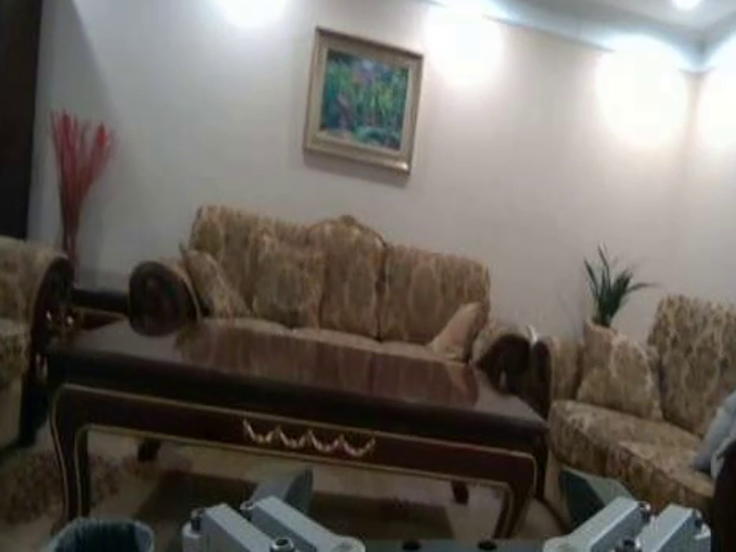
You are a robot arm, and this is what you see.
<question>Looking from the camera, how much further away is pixel (668, 10) than the table at pixel (296, 382)?</question>
<answer>Around 1.87 m</answer>
<question>Which is the more faraway one, pixel (81, 10) or pixel (429, 454)?</question>
<answer>Pixel (81, 10)</answer>
<question>What distance separates pixel (244, 201) from the camera?</question>
<answer>Around 3.77 m</answer>
<question>What's the spatial distance between pixel (194, 180) and the table at pixel (296, 382)?</question>
<answer>Around 2.33 m</answer>
